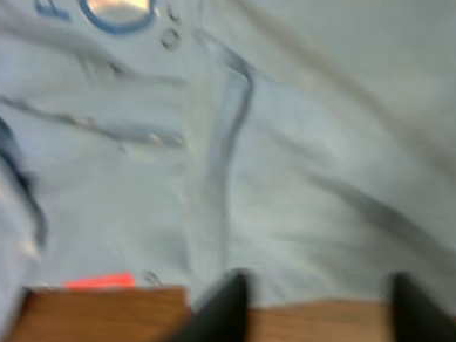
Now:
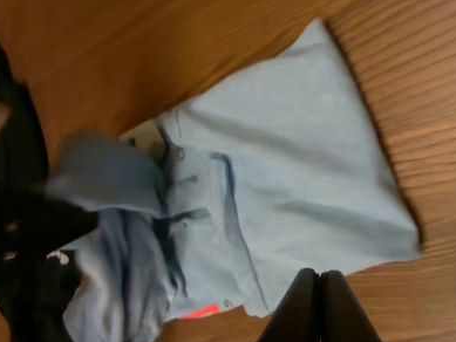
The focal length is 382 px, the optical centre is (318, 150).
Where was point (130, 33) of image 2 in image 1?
out of view
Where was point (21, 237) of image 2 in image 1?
out of view
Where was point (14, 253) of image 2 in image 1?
out of view
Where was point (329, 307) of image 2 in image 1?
on the gripper
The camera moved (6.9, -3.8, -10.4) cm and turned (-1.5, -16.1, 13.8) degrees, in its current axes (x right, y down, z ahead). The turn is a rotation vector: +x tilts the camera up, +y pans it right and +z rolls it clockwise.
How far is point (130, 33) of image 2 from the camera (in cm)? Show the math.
Match in image 1: out of view, so can't triangulate
Depth by eye ≈ 43.7 cm
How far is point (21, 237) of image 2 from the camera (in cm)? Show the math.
Match in image 1: out of view, so can't triangulate
Depth by eye ≈ 26.7 cm
